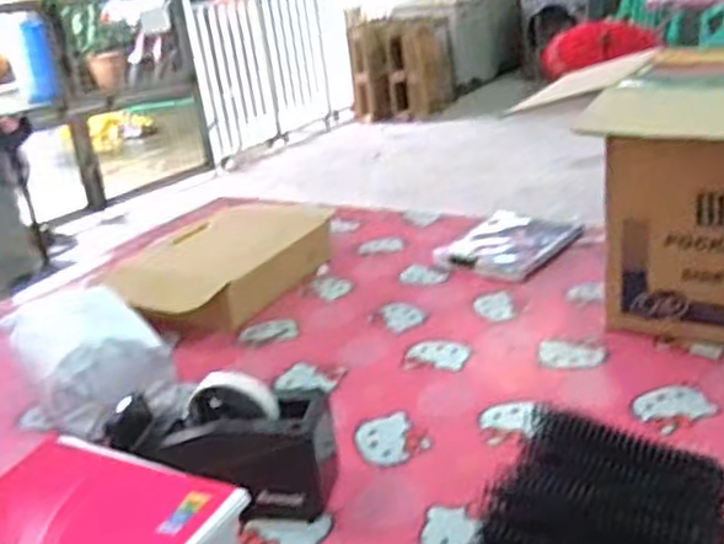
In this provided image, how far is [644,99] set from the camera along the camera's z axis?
94.9cm

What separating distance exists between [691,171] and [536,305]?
0.927 ft

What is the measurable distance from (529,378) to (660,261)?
0.672 feet

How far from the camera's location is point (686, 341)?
0.888 m

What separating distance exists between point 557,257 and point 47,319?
0.710 m

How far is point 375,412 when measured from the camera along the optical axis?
2.761 ft

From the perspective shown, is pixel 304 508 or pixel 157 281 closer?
pixel 304 508

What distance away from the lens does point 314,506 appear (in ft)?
2.270

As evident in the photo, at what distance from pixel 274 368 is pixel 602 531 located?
496mm

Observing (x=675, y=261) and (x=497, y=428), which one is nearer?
(x=497, y=428)

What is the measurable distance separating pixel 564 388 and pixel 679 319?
0.563 ft

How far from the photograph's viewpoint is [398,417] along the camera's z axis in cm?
82.3

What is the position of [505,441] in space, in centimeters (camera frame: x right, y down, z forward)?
(14.3, 16.7, 76.6)

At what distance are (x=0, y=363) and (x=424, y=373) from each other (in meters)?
0.555

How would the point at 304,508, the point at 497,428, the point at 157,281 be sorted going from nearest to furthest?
the point at 304,508 < the point at 497,428 < the point at 157,281

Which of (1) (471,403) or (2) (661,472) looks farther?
(1) (471,403)

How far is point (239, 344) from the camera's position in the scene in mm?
1032

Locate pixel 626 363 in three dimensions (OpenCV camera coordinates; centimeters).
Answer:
(29.9, 10.4, 86.6)

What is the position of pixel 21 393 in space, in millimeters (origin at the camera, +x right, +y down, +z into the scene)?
(-412, 146, 958)

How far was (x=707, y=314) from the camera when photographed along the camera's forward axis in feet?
2.862

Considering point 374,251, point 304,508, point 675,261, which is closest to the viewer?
point 304,508

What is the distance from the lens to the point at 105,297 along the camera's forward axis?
0.913 meters

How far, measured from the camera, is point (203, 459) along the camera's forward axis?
2.267ft
